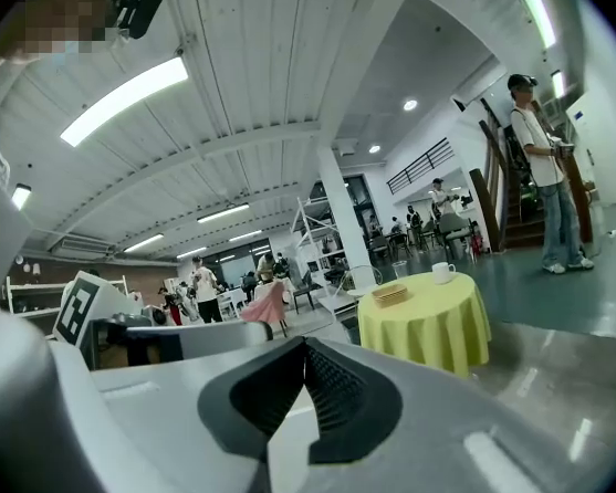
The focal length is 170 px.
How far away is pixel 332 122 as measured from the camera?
1.907m

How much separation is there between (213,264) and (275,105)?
4.553 meters

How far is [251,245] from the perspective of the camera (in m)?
4.973

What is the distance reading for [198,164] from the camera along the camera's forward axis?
7.023 feet

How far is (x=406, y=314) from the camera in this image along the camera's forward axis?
573 mm

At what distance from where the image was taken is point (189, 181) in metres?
2.438

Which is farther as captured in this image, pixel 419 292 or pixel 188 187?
pixel 188 187

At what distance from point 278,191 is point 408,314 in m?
3.816

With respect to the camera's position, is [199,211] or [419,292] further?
[199,211]

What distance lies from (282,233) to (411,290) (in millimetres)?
4554

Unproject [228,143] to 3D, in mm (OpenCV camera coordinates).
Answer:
(-1012, -1336, 1857)

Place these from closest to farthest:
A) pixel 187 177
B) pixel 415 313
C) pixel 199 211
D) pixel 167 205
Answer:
pixel 415 313 → pixel 187 177 → pixel 167 205 → pixel 199 211

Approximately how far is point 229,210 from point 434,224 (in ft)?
16.895

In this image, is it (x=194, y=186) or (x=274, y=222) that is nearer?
(x=194, y=186)

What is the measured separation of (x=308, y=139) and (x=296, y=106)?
72.8 cm

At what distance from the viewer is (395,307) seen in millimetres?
660

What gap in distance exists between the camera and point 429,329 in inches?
19.28

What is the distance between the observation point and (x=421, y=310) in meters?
0.551

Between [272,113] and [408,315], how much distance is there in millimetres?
2413

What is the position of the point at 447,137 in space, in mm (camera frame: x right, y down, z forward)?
(4661, -3749, 4138)

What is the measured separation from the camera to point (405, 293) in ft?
2.260

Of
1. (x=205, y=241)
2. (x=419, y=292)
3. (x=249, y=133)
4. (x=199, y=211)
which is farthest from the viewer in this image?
(x=205, y=241)

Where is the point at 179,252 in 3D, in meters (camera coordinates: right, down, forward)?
(-4.047, 0.146, 4.532)
